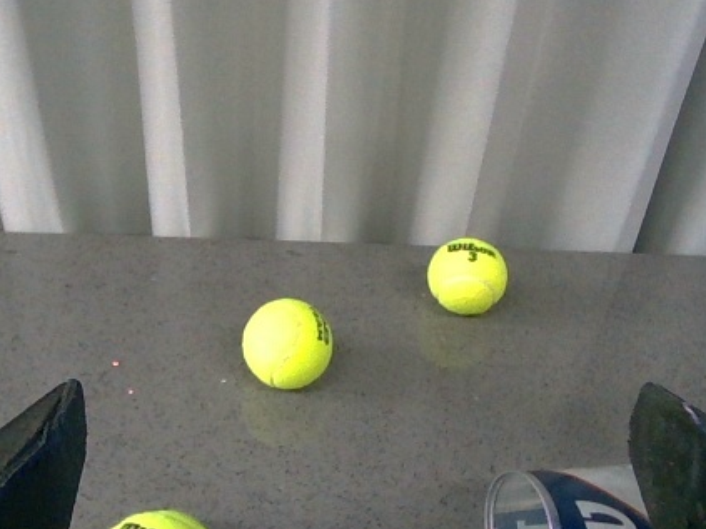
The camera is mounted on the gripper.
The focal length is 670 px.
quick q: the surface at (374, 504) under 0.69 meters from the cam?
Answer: Yes.
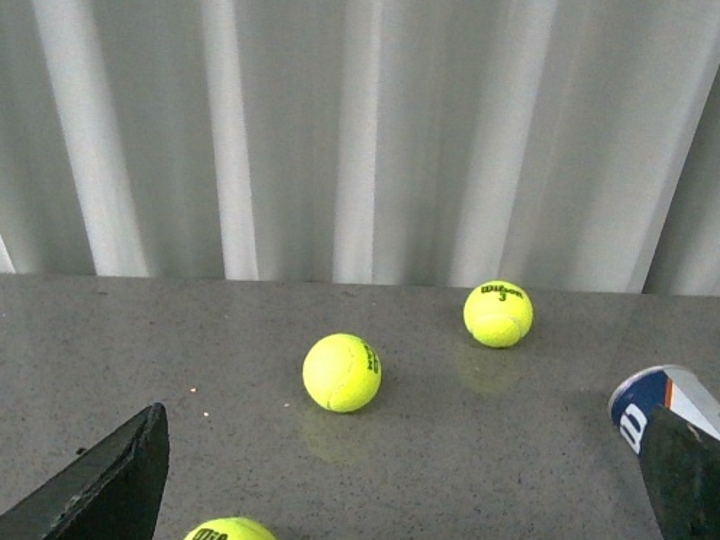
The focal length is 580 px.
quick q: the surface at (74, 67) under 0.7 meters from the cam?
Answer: Yes.
